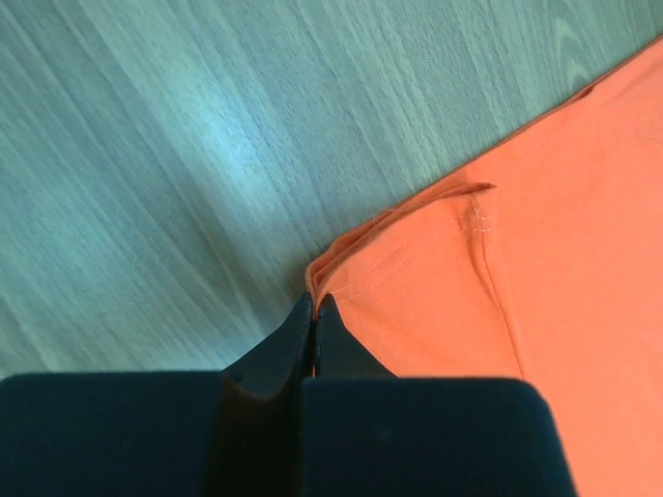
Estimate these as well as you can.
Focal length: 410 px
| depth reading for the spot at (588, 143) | 21.9 cm |
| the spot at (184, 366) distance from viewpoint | 17.3 cm |
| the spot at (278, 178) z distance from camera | 17.3 cm |
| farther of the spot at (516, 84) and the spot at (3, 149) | The spot at (516, 84) |
